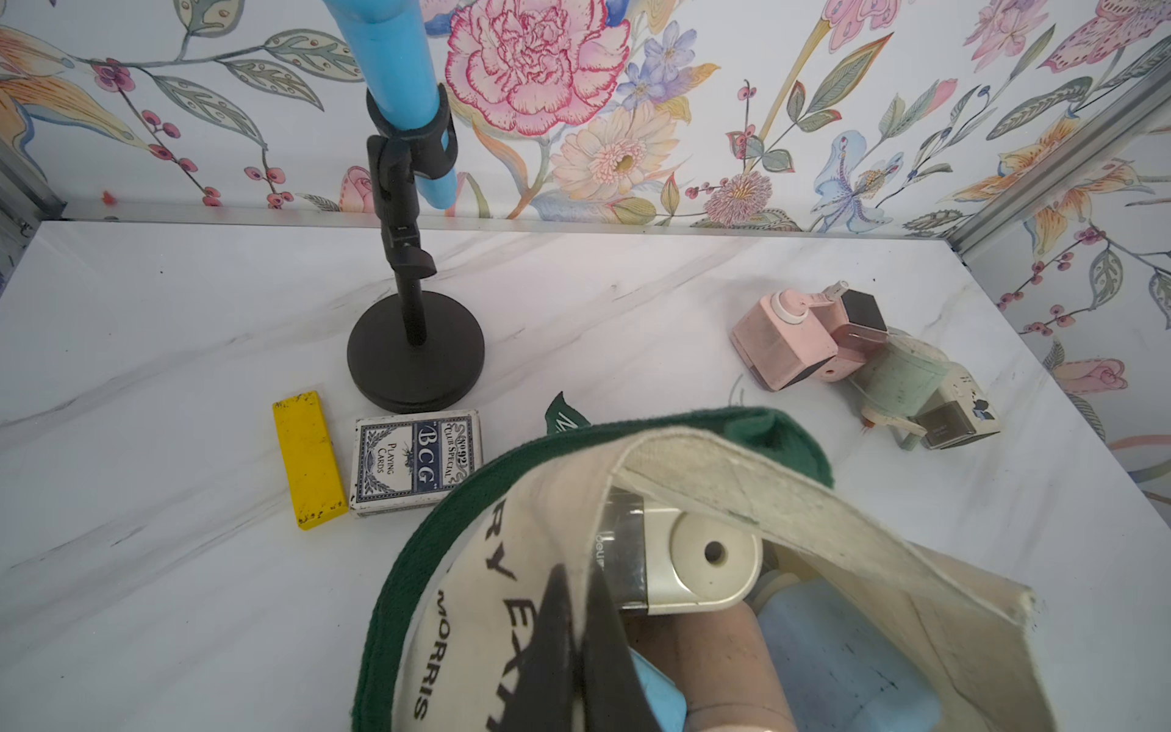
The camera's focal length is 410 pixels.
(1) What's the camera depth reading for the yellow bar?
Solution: 11.8 in
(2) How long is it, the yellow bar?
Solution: 3.6 in
